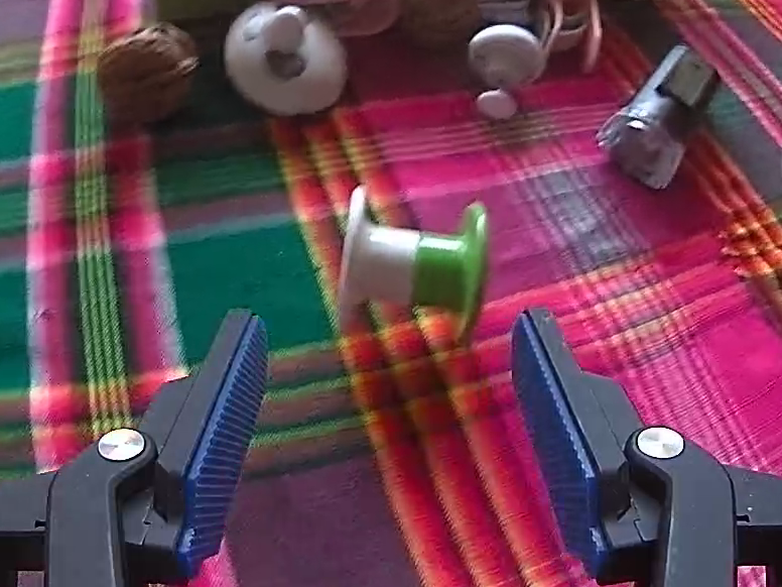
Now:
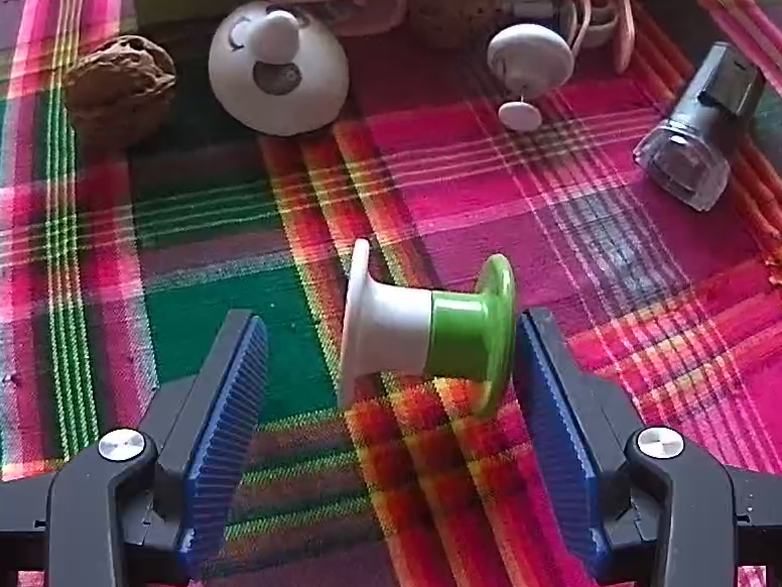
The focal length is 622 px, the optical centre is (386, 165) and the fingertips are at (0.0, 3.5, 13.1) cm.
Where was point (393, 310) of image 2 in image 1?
[385, 247]
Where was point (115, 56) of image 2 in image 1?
[145, 40]
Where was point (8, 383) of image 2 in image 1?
[39, 319]
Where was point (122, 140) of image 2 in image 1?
[147, 116]
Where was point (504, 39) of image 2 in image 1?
[483, 38]
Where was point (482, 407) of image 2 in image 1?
[460, 336]
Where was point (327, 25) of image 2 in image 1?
[328, 24]
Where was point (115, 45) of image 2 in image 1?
[145, 32]
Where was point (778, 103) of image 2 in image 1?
[735, 102]
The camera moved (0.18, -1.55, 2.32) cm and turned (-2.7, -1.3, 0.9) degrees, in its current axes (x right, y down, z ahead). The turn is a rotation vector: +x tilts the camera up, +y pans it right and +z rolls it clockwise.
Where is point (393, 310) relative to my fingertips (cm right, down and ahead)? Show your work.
Match in image 1: (385, 247)
Lens distortion: small
Corrected for the turn = (385, 247) rotated by (2.7, 1.3, -0.9) degrees = (400, 217)
Shift in y = 217 - 310 = -93 px
Pixels from centre = 217 - 165 = 52 px
Depth = (focal length · move down - pixels from centre · move ahead) / shift = (622 · (-1.55) - 52 · 2.32) / (-93) = (-964.1 - 120.64) / (-93) = -1084.74 / (-93) = 11.7 cm
Right of the camera = (x - centre x) · depth / focal length = (393 - 386) · 11.7 / 622 = 0.1 cm
Down from the camera = (y - centre y) · depth / focal length = (310 - 165) · 11.7 / 622 = 2.7 cm
Offset = (right, down, depth) - fingertips = (0.1, 2.7, 11.7) - (0.0, 3.5, 13.1) = (0.1, -0.8, -1.4) cm
Between the fingers? maybe
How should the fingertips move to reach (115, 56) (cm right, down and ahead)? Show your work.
Match in image 1: (145, 40)
Lens distortion: large, but it mostly cancels out here
Corrected for the turn = (145, 40) rotated by (2.7, 1.3, -0.9) degrees = (157, 14)
Shift in x = 157 - 115 = 42 px
Pixels from centre = 157 - 386 = -229 px
Depth = (focal length · move right - pixels from centre · move ahead) / shift = (622 · 0.18 - (-229) · 2.32) / 42 = (111.96 - (-531.28)) / 42 = 643.24 / 42 = 15.3 cm
Right of the camera ≈ -7.2 cm
Down from the camera ≈ -2.9 cm
Offset = (right, down, depth) - fingertips = (-7.2, -2.9, 15.3) - (0.0, 3.5, 13.1) = (-7.2, -6.4, 2.2) cm
Between the fingers? no
